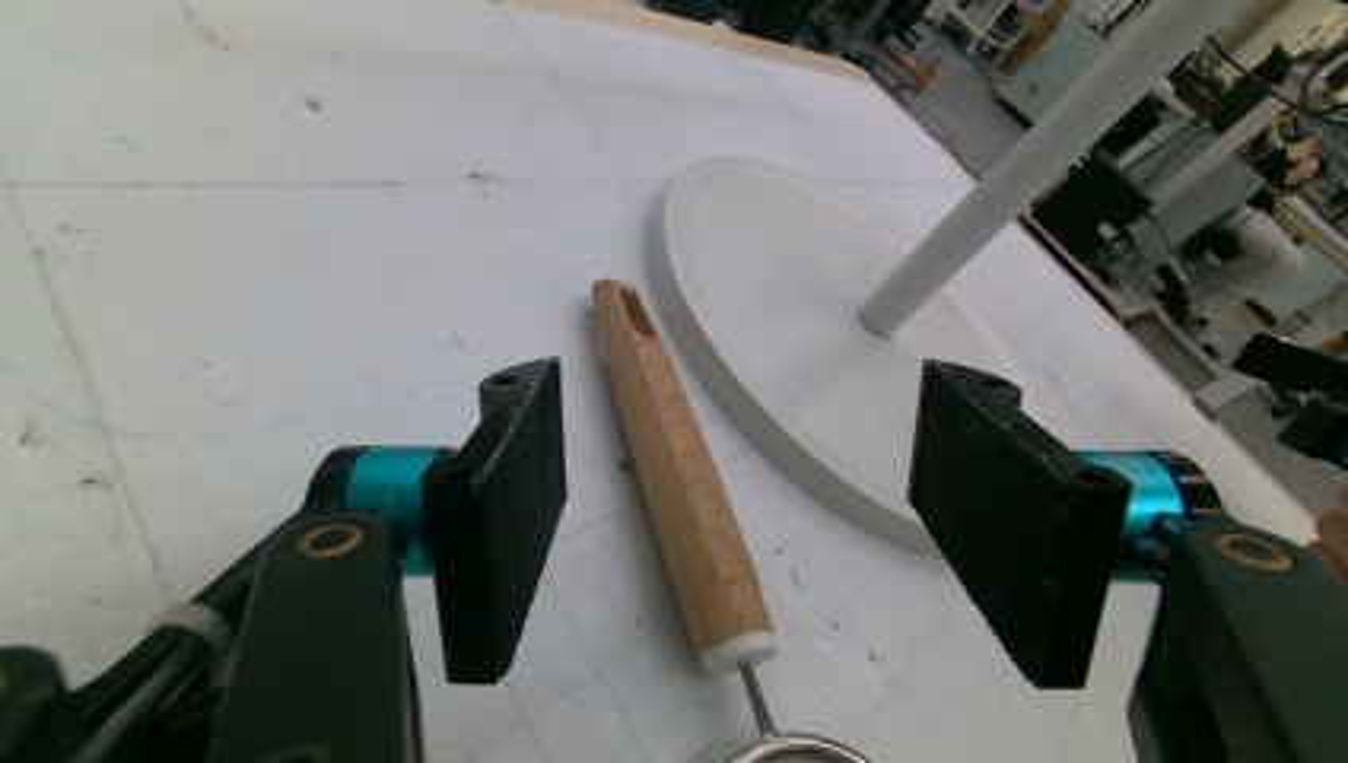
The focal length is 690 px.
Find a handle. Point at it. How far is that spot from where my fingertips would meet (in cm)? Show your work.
Where the fingertips would meet: at (732, 426), depth ~ 11.4 cm
Handle: at (710, 564), depth ~ 16.4 cm
Forward = object depth - fingertip depth = 16.4 - 11.4 = 5.0 cm
Right of the fingertips ~ -0.1 cm
Down from the fingertips ~ 3.6 cm
Total distance = sqrt(forward**2 + right**2 + down**2) = sqrt(5.0**2 + (-0.1)**2 + 3.6**2) = 6.2 cm
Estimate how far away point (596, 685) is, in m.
0.15
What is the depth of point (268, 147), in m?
0.20
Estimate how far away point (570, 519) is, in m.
0.17
